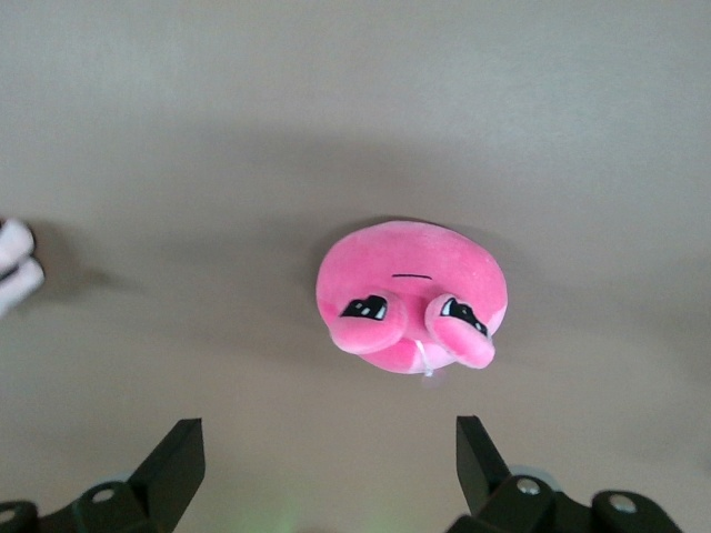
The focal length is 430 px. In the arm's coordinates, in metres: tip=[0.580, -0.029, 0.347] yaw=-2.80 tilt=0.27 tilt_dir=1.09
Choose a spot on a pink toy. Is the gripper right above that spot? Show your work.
Pink toy: at (411, 294)
Spot straight below the gripper: (395, 258)
Offset right in the picture ~ 0.017 m
Offset up in the picture ~ -0.023 m
Picture right, in the arm's axes = (cos(yaw), sin(yaw)) = (cos(-2.80), sin(-2.80)) = (-0.942, -0.335)
Picture up, in the arm's axes = (-sin(yaw), cos(yaw)) = (0.335, -0.942)
Move = offset right * picture right + offset up * picture up = 0.017 * (-0.942, -0.335) + (-0.023) * (0.335, -0.942) = (-0.024, 0.016) m
New position = tip + move = (0.580, -0.029) + (-0.024, 0.016) = (0.556, -0.013) m
Distance to move = sqrt((-0.024)**2 + 0.016**2) = 0.029 m
Lined up (within 0.02 m)? 0.029 >= 0.02, so no
